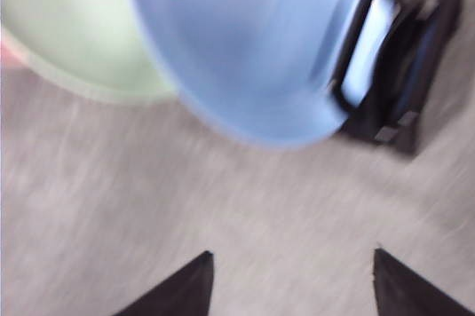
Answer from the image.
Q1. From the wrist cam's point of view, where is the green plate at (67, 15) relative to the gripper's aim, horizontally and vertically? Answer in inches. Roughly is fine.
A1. left 6 inches, up 3 inches

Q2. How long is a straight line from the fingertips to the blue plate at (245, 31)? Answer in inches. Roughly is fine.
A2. 7 inches

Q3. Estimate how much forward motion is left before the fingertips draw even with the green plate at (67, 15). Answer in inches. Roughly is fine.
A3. 8 inches

